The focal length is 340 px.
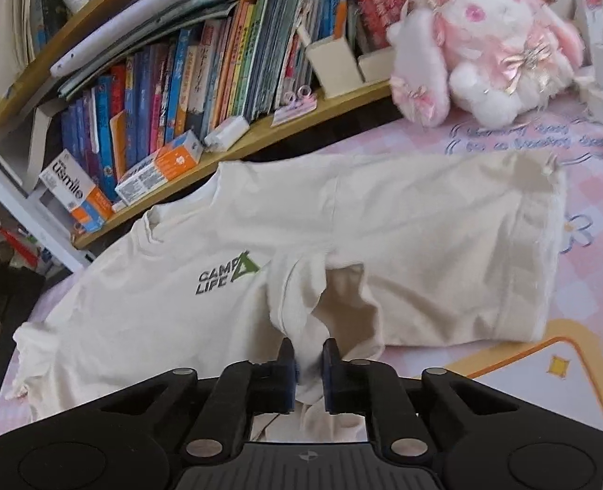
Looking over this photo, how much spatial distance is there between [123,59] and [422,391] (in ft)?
1.788

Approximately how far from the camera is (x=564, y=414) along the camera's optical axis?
0.127 metres

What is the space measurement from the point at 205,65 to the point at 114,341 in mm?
381

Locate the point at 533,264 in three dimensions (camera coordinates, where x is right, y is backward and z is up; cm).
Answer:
(15.4, -19.5, -1.1)

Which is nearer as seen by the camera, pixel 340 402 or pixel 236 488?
pixel 236 488

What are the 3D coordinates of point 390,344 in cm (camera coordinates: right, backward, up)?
(5.6, -20.9, -6.3)

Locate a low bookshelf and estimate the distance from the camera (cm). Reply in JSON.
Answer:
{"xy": [187, 87], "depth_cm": 44.9}

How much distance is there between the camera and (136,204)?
500 millimetres

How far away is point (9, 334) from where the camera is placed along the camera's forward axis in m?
0.512

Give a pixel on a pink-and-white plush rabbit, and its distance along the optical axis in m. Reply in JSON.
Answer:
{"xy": [480, 41], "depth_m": 0.257}

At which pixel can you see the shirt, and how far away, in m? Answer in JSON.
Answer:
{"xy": [411, 232], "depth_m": 0.265}

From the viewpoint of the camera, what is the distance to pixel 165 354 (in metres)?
0.292

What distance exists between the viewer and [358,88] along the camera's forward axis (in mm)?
409

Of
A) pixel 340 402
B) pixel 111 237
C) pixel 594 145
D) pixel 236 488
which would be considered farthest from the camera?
pixel 111 237

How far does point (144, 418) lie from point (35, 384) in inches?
20.19

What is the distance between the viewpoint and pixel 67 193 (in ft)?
1.521

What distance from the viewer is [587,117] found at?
252 mm

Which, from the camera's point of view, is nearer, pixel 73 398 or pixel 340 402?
pixel 340 402

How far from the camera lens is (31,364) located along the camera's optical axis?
42.6cm

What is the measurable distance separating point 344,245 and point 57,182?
461mm
